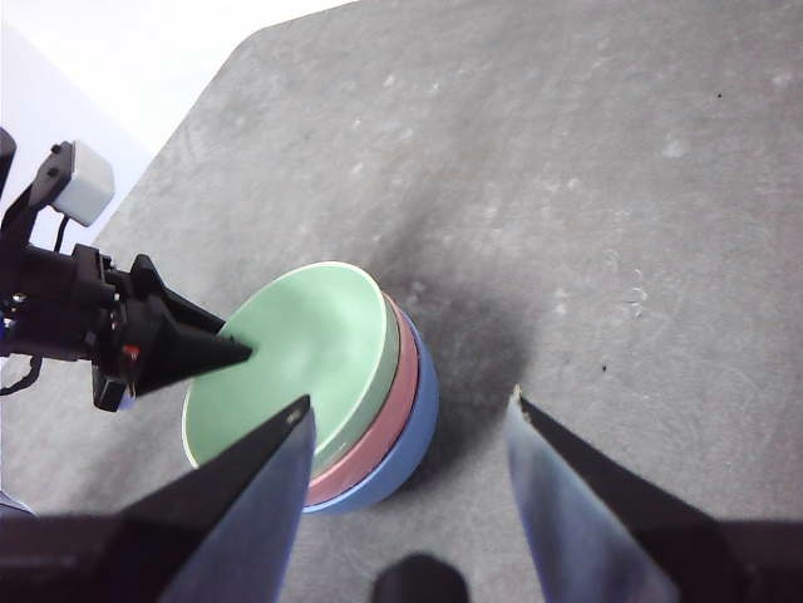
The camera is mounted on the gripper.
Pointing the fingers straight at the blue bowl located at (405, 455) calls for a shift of 0.1 in to the left and 4.7 in down.
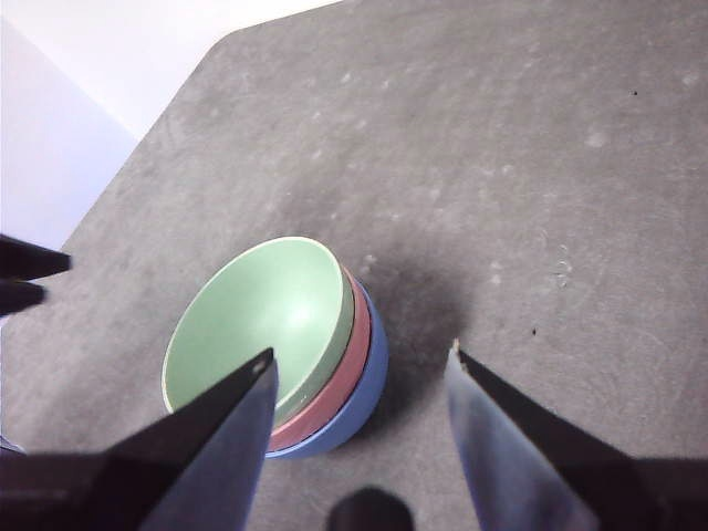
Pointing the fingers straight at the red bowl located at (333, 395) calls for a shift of 0.7 in to the left and 4.3 in down.
